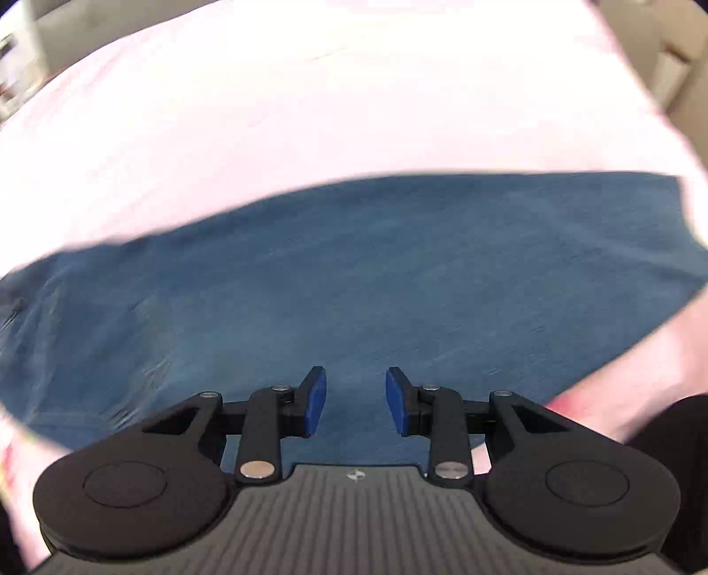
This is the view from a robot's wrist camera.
Depth comparison of the surface at (533, 285) and the surface at (209, 378): the farther is the surface at (533, 285).
From the camera's viewpoint, the farther of the surface at (86, 371) and the surface at (547, 518) is the surface at (86, 371).
Judging by eye, the surface at (238, 66) is 38.5cm from the camera.
Between the surface at (440, 369) and the surface at (357, 91), the object deeper in the scene is the surface at (357, 91).
